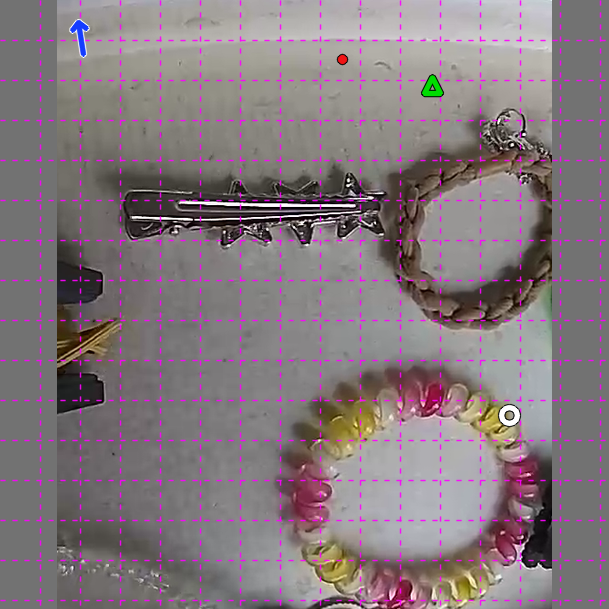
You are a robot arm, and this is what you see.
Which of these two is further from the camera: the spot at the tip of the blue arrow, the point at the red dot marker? the point at the red dot marker
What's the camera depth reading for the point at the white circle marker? roughly 0.152 m
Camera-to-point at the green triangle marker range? roughly 0.154 m
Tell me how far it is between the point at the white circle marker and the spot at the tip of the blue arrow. roughly 0.153 m
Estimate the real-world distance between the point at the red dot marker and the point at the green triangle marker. roughly 0.028 m
